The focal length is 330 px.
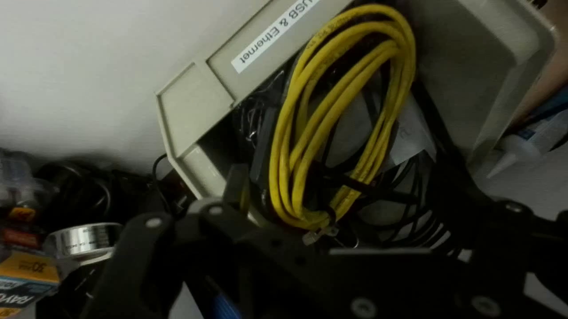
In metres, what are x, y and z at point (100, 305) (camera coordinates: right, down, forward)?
(-0.042, 0.033, 0.074)

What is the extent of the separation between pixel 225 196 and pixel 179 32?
0.198 metres

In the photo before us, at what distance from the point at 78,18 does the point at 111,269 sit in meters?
0.208

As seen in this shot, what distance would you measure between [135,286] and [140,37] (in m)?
0.228

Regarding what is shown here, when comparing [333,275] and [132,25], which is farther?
[132,25]

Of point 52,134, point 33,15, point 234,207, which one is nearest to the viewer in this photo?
point 234,207

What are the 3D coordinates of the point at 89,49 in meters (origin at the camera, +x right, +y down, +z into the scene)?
(-0.144, -0.082, 0.239)

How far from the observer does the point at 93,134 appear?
29.8 cm

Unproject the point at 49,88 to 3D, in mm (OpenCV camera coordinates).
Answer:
(-177, -55, 245)

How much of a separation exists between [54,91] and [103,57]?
0.045m

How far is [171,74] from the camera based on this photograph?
293 millimetres

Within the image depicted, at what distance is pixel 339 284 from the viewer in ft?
0.236

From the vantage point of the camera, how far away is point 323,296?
0.070 m

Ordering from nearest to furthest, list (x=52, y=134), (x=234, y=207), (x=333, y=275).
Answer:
(x=333, y=275), (x=234, y=207), (x=52, y=134)

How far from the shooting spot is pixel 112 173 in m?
0.326

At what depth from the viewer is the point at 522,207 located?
11.6cm

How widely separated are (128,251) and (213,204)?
0.032 metres

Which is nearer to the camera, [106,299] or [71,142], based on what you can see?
[106,299]

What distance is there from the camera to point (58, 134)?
0.279 metres

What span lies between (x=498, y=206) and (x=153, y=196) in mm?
325

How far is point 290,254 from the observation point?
8.4 centimetres

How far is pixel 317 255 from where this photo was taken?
8.5 centimetres
